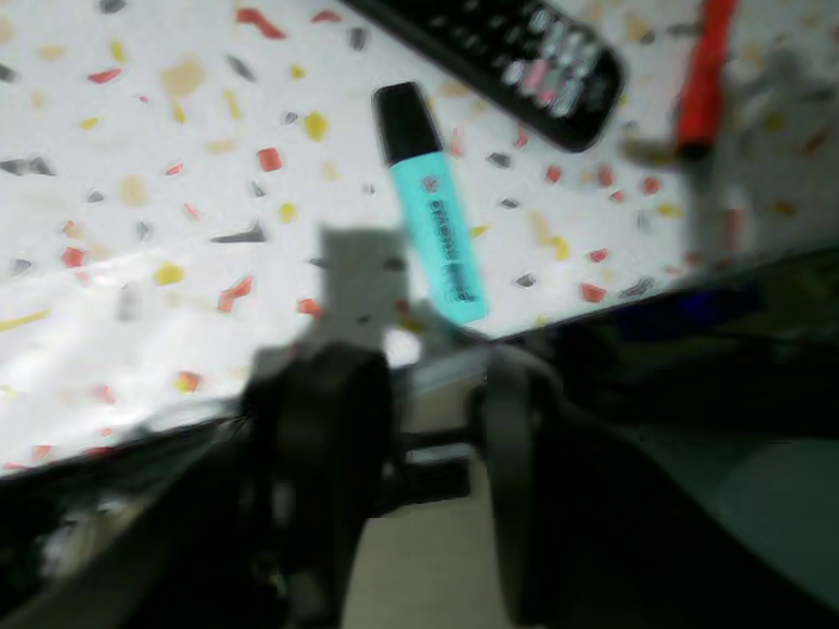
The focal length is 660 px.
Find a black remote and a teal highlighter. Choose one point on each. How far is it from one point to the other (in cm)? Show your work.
Black remote: pixel (505, 42), depth ≈ 28.5 cm
Teal highlighter: pixel (433, 209), depth ≈ 28.7 cm
Gap in the image plane ≈ 7.9 cm
Depth gap = 28.7 - 28.5 = 0.2 cm
Straight-line distance = √(gap in the image plane² + depth gap²) = √(7.9² + 0.2²) = 7.9 cm
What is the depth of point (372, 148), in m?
0.291
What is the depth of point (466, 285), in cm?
29.3
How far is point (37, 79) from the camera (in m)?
0.249
